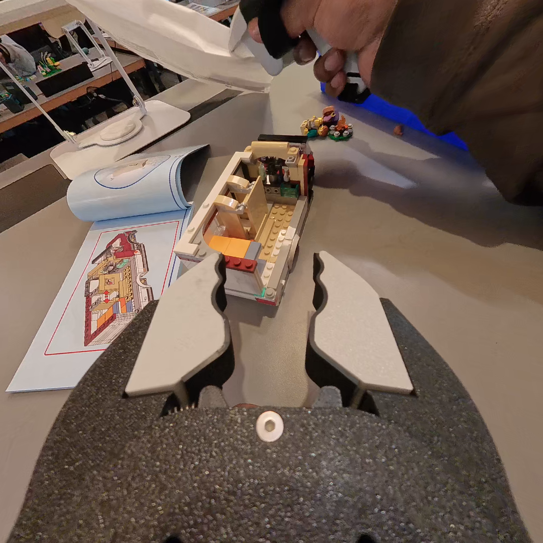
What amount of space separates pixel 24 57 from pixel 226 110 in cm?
188.0

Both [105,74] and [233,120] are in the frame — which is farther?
[105,74]

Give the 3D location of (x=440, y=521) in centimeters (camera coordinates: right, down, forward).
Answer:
(2.8, 4.2, 3.8)

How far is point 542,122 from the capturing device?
0.447 feet

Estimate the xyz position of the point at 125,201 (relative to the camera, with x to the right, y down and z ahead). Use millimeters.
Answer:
(-157, -76, 246)

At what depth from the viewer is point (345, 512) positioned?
1.52 inches

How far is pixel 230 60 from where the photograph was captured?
254 mm

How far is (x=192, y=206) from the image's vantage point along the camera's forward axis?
0.272 metres

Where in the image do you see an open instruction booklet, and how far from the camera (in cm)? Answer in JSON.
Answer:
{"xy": [96, 264], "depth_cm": 24.5}

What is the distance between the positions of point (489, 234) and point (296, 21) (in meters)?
0.244

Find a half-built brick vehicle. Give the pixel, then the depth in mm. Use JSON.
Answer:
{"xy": [249, 223], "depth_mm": 194}

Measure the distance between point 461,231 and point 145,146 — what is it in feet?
1.483

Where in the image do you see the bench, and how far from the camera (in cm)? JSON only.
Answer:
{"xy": [411, 293], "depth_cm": 18.1}

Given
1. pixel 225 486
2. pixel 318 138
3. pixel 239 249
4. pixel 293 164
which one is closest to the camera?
pixel 225 486

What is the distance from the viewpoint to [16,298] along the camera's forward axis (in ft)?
0.783

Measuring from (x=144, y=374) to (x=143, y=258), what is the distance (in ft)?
0.669

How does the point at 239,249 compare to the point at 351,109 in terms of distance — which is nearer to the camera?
the point at 239,249

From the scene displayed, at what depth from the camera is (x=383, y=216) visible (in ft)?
0.745

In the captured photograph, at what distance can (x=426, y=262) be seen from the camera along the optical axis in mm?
193

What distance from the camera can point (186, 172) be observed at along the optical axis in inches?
12.57
